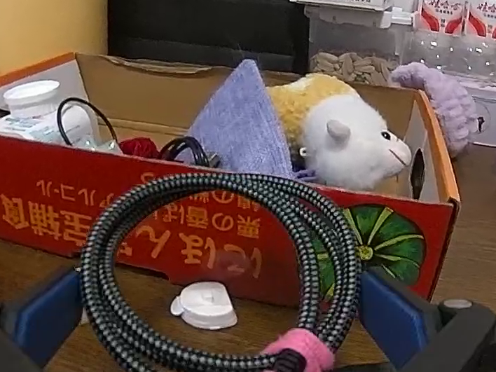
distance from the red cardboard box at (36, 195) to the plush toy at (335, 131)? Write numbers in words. Sixteen centimetres.
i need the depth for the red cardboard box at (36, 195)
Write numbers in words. Twenty-seven centimetres.
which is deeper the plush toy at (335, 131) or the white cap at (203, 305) The plush toy.
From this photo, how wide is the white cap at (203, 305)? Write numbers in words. Three centimetres.
